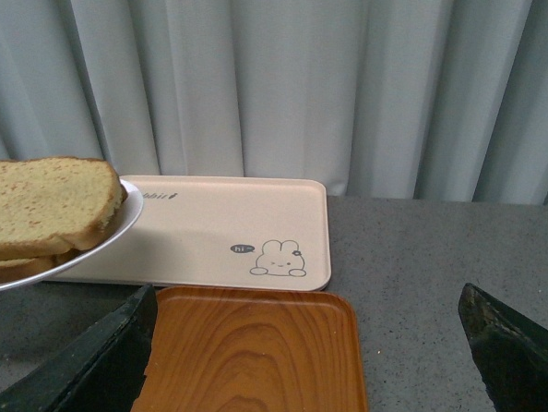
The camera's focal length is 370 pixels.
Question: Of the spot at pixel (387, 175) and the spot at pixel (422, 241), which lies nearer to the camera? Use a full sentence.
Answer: Checking the spot at pixel (387, 175) against the spot at pixel (422, 241), the one with less depth is the spot at pixel (422, 241).

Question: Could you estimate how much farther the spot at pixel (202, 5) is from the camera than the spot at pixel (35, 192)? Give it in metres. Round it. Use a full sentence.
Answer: The depth offset of the spot at pixel (202, 5) relative to the spot at pixel (35, 192) is 0.15 m.

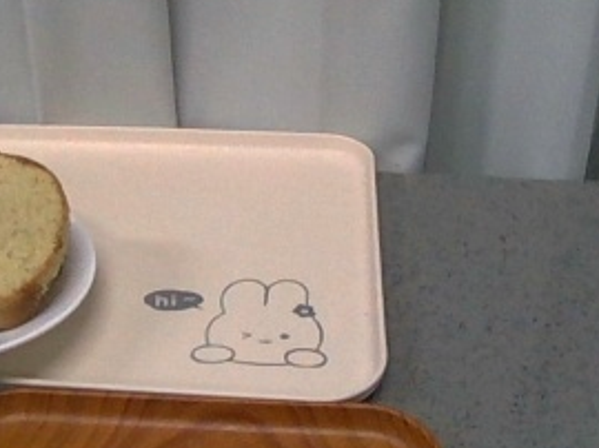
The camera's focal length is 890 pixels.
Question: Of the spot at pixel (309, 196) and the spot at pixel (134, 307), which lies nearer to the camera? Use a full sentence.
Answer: Checking the spot at pixel (309, 196) against the spot at pixel (134, 307), the one with less depth is the spot at pixel (134, 307).

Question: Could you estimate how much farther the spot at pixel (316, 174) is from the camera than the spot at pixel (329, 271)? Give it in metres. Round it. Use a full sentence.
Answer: The depth offset of the spot at pixel (316, 174) relative to the spot at pixel (329, 271) is 0.09 m.

